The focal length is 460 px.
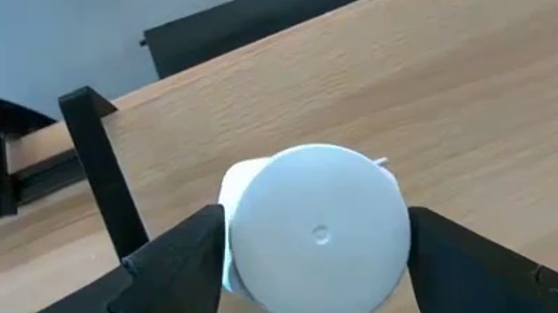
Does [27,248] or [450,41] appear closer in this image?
[450,41]

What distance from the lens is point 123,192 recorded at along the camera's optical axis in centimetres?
15.0

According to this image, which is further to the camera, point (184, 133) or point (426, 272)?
point (184, 133)

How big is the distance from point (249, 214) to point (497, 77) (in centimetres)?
14.0

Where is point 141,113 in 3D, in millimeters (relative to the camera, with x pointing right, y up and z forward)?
(-55, 17, 184)

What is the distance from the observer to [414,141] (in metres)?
0.184

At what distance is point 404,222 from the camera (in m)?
0.097

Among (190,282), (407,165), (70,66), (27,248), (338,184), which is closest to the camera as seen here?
(190,282)

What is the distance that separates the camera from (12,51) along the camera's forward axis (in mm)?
1049

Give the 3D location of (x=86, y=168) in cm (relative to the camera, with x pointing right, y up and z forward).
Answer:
(-6.3, -0.4, 15.0)

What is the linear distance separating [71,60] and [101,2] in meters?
0.155

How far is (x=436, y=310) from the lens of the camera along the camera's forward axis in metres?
0.090

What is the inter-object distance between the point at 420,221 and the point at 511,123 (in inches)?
4.39

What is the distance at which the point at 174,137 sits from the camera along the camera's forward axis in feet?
0.600

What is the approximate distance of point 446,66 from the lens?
0.614 ft

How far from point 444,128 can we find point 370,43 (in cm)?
4.6

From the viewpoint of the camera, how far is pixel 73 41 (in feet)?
3.463

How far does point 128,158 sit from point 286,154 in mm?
104

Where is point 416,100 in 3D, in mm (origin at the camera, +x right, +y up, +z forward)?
(56, 23, 186)

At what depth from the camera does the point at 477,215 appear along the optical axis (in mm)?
181

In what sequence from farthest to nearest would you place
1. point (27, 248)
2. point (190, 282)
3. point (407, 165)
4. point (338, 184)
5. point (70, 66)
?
point (70, 66) → point (27, 248) → point (407, 165) → point (338, 184) → point (190, 282)

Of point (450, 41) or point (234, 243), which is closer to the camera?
point (234, 243)

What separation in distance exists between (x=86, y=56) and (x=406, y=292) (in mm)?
1040
